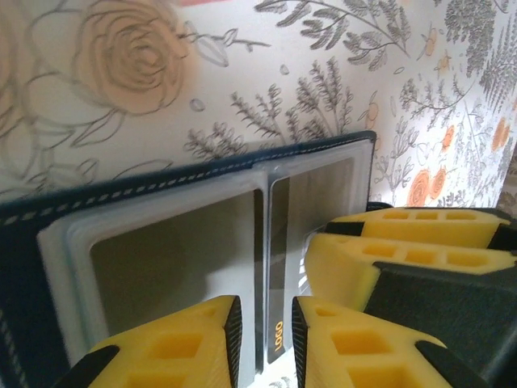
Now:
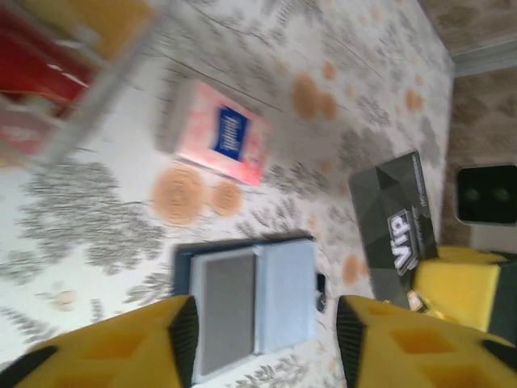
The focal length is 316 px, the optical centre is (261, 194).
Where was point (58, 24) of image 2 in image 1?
out of view
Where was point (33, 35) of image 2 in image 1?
out of view
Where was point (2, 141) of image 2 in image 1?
out of view
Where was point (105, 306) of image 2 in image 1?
out of view
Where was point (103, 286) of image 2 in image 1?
out of view
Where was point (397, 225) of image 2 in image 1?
out of view
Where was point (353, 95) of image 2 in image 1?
out of view
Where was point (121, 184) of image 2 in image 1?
out of view
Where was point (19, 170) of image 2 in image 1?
out of view
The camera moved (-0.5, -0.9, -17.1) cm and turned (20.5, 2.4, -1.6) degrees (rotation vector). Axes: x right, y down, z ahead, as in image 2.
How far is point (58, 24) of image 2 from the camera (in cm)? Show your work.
In image 1: out of view, so can't triangulate
Depth ≈ 13.4 cm
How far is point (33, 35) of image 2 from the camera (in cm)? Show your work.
In image 1: out of view, so can't triangulate
Depth ≈ 12.3 cm
